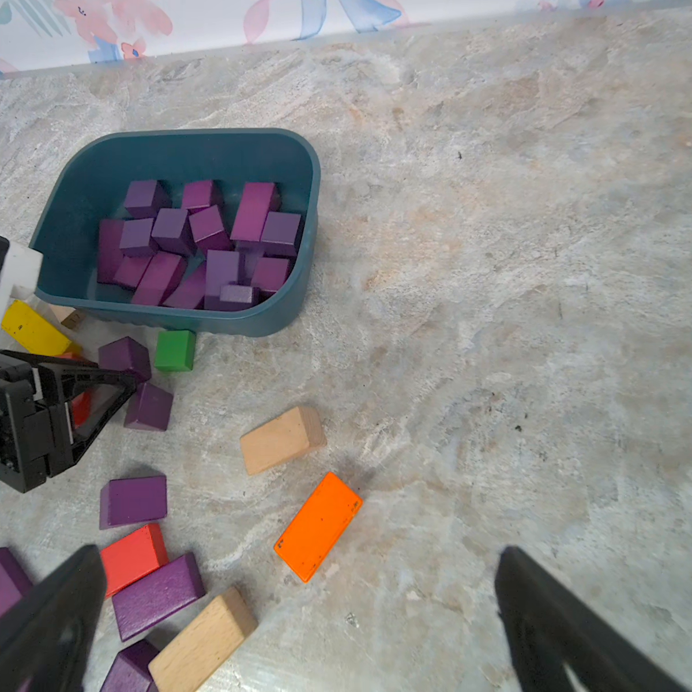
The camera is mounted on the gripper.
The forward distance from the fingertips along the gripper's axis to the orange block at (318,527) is 0.124 m.
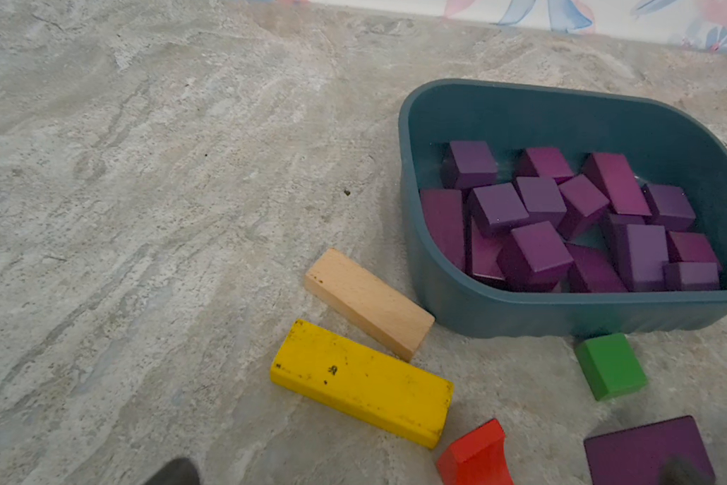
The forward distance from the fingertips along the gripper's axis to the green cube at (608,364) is 0.143 m.
